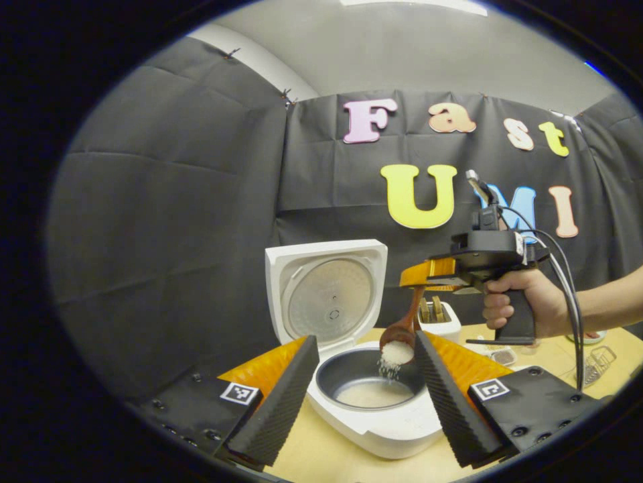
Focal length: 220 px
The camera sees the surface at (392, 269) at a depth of 88.3 centimeters.
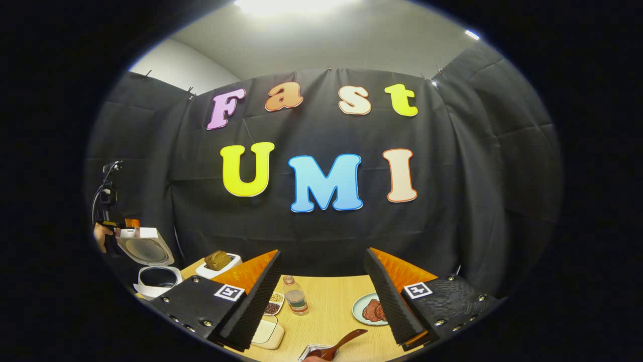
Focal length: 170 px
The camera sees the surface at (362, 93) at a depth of 84.0 centimeters.
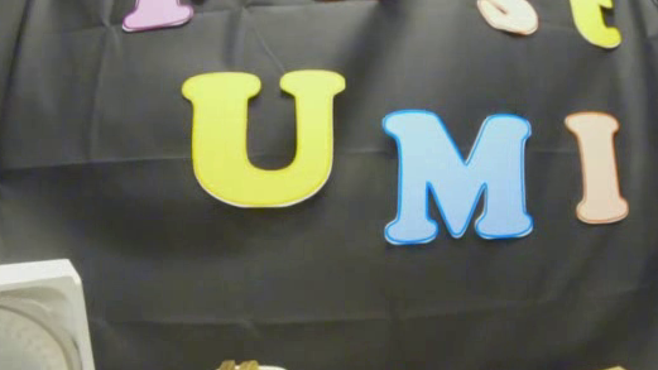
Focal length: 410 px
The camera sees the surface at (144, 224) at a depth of 80.9 centimeters.
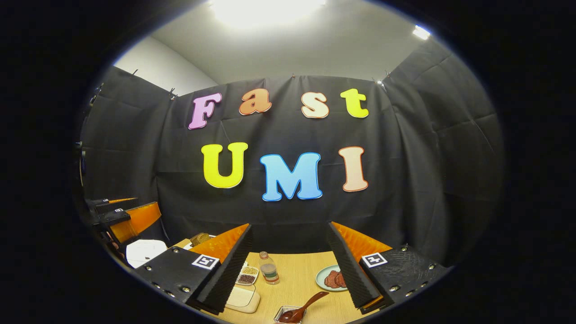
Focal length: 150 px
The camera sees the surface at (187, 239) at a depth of 72.2 centimeters.
